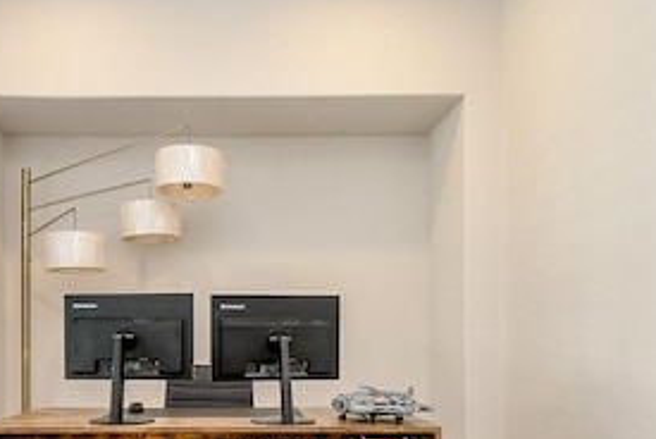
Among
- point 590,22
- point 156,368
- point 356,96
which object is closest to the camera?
point 156,368

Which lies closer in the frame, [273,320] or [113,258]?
[273,320]

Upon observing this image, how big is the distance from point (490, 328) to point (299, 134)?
5.82ft

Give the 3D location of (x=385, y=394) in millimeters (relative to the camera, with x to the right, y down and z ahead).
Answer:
(227, 732, 2678)

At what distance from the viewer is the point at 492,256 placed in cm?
389

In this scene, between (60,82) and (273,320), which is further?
(60,82)

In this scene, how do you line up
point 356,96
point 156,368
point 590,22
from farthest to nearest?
point 356,96, point 590,22, point 156,368

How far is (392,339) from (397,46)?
1827 mm

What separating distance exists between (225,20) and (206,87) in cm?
39

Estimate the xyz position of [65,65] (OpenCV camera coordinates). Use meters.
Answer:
(-1.48, -0.84, 3.66)

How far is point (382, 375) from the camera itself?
4.40 m

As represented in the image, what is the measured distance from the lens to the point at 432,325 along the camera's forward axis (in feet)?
14.4

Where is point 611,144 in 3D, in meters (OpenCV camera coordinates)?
(1.10, -0.27, 2.88)

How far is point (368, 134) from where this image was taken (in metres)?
4.64

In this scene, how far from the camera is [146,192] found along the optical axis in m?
4.39

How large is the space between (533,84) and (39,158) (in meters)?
3.01

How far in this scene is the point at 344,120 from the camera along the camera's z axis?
14.1 ft

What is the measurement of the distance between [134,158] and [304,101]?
127cm

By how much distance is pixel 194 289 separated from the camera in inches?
169

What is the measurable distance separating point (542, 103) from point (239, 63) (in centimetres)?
159

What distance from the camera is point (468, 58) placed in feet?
13.3

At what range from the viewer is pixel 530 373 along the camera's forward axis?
3442mm

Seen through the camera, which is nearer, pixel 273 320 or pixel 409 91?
pixel 273 320
